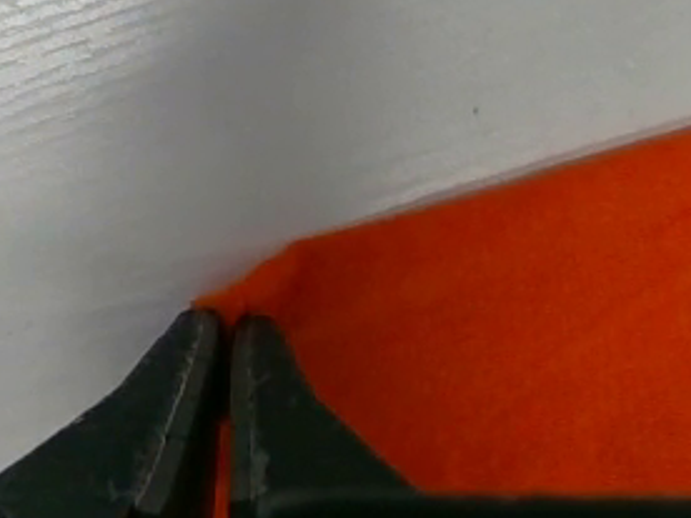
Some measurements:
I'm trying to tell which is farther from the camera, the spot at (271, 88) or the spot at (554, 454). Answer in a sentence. In this photo, of the spot at (271, 88) and the spot at (554, 454), the more distant one is the spot at (554, 454).
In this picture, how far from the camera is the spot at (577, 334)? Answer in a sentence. In camera coordinates, the spot at (577, 334) has a depth of 15.4 centimeters.
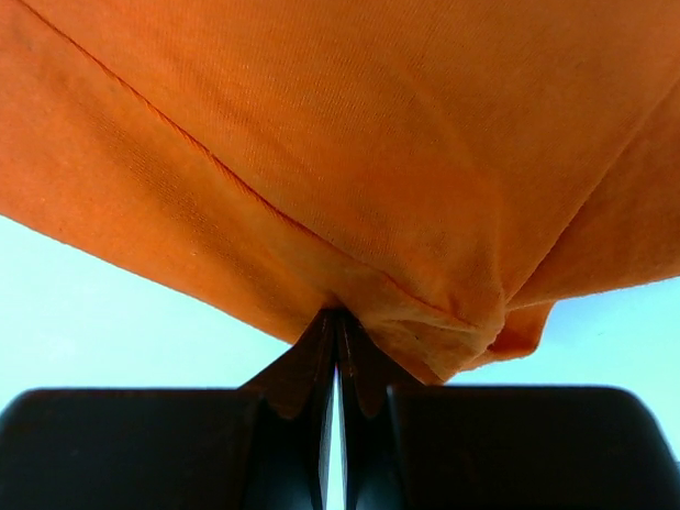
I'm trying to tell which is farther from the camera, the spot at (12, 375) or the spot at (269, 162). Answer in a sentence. In this photo, of the spot at (12, 375) and the spot at (269, 162), the more distant one is the spot at (12, 375).
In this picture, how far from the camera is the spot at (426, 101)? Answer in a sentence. In camera coordinates, the spot at (426, 101) has a depth of 10.5 centimeters.
